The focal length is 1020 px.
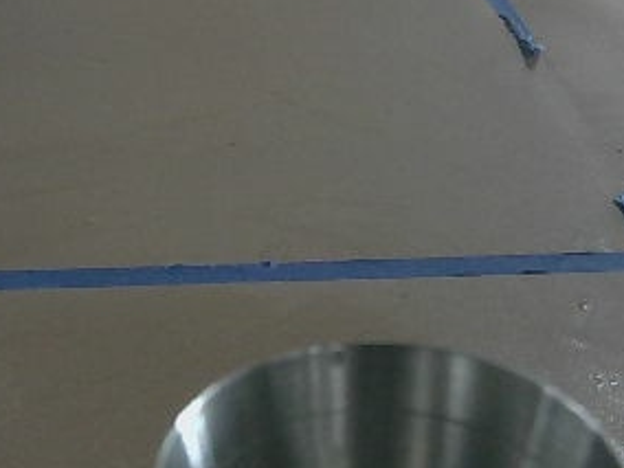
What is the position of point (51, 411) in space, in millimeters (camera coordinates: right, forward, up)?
(-71, 279, -49)

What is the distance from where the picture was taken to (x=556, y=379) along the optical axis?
29.9 centimetres

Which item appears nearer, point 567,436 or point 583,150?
point 567,436

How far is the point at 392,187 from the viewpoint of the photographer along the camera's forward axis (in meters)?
0.380

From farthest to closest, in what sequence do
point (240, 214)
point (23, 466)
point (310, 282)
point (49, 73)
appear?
point (49, 73)
point (240, 214)
point (310, 282)
point (23, 466)

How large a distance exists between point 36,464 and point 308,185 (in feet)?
0.509

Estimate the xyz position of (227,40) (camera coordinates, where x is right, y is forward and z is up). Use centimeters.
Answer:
(-4.0, 47.7, 9.1)

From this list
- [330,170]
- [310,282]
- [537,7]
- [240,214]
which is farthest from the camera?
[537,7]

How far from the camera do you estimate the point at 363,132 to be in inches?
16.24

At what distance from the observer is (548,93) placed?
448mm

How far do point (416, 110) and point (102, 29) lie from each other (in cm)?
16.0

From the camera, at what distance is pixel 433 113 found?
429 mm

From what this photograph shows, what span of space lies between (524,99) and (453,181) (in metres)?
0.077

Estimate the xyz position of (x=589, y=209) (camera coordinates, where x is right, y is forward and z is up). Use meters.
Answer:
(0.101, 0.373, 0.009)

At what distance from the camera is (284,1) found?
0.518m

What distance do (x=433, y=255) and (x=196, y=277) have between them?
80mm

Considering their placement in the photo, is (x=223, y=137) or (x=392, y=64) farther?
(x=392, y=64)

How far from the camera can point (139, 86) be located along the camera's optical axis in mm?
436

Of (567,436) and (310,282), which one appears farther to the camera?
(310,282)

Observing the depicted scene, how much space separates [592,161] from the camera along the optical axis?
0.400 meters

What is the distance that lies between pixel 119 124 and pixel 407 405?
0.239 meters

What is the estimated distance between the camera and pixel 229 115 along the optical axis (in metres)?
0.420

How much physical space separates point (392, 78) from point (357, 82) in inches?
0.67
